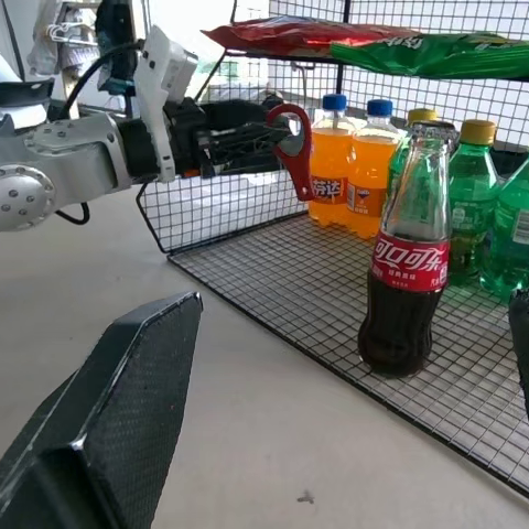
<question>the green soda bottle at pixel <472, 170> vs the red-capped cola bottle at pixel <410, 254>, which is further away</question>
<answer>the green soda bottle</answer>
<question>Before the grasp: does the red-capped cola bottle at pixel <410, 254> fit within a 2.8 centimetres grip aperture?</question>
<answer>no</answer>
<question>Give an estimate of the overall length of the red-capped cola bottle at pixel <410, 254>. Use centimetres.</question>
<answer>16.8 centimetres</answer>
